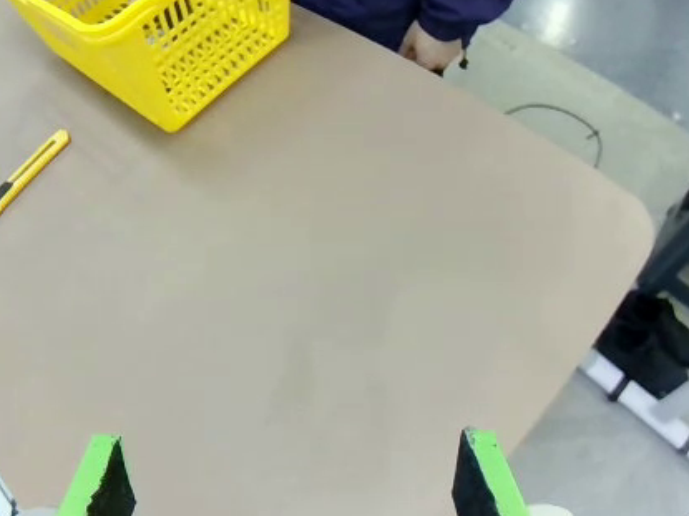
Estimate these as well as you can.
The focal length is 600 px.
Query: If I'm looking through this camera, how far away is the table at pixel (301, 277)? Answer in centimeters.
Result: 53.2 centimetres
Query: Where along the depth axis is the spot at (100, 206), counting from the camera? Answer in centimeters.
Result: 59.1 centimetres
Query: How far is the table at pixel (301, 277) to the spot at (77, 208)? Answer in centimeters.
Result: 26.1 centimetres
Query: Along the viewing direction, how far away is the spot at (200, 420)? Answer in centimeters.
Result: 47.9 centimetres
Query: For this image, determine the depth of the spot at (279, 141). Answer in centimeters.
Result: 60.5 centimetres
Query: Give me the depth of the spot at (530, 7). Answer in centimeters.
Result: 197.4 centimetres
Query: Measure the spot at (279, 141) to the spot at (55, 143), straight line. Answer in centimeters.
Result: 26.5 centimetres
Query: How far away does the spot at (563, 453) sit from the point where this was shot? Answer in centimeters.
Result: 127.9 centimetres
